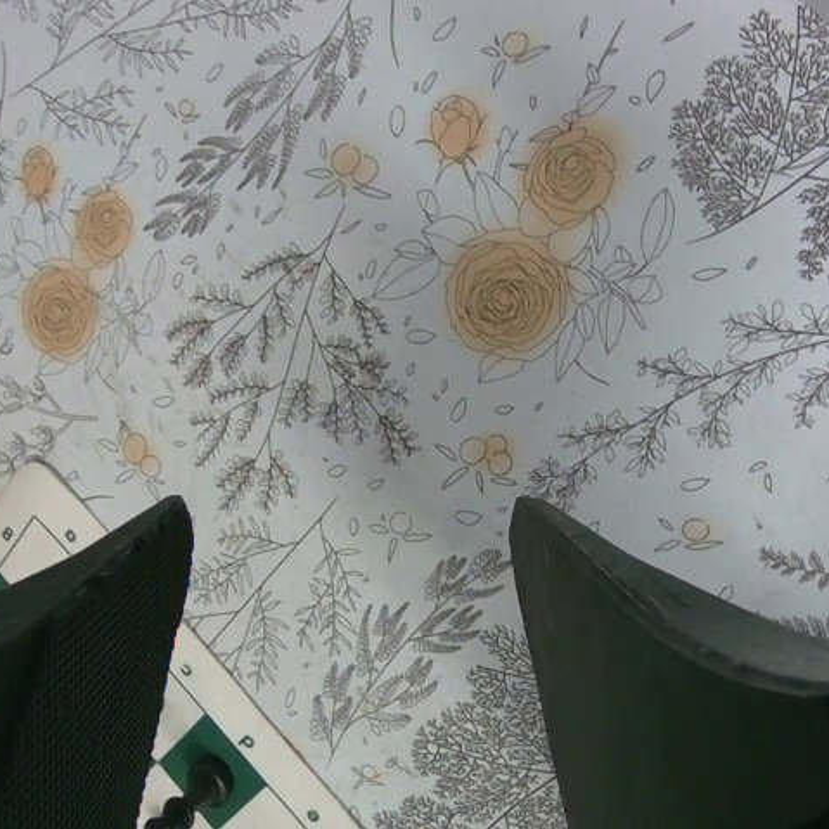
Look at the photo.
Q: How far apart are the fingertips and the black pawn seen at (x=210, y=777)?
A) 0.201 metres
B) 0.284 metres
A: A
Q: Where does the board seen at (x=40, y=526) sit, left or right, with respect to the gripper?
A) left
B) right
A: A
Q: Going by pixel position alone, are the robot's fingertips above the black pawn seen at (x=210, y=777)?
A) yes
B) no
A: A
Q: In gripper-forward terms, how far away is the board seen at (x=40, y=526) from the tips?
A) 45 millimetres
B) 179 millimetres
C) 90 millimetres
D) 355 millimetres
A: C
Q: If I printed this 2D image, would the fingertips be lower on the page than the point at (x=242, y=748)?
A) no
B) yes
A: A
